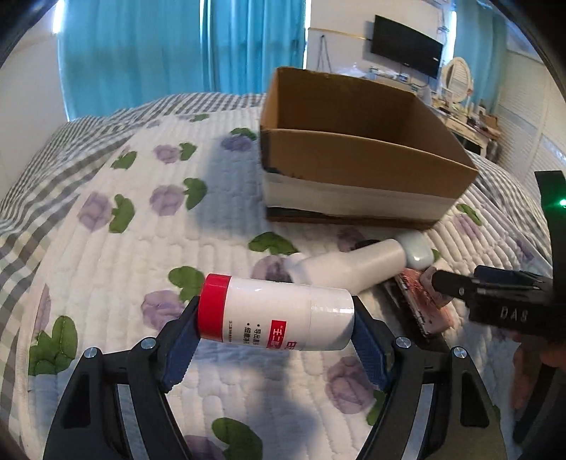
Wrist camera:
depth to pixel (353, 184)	6.5 inches
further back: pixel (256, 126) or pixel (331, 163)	Pixel (256, 126)
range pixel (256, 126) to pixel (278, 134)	8.7 inches
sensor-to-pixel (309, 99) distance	10.2 inches
